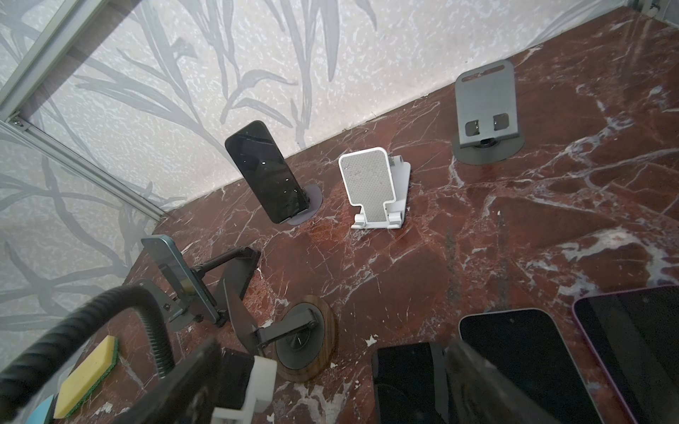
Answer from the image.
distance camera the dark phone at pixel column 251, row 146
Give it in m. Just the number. 0.357
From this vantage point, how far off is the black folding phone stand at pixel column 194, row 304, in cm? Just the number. 36.3
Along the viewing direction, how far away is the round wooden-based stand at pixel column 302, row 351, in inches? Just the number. 11.0
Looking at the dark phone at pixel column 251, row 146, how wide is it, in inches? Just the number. 2.7
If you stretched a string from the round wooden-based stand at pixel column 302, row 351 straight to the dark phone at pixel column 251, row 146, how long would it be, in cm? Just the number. 27.0
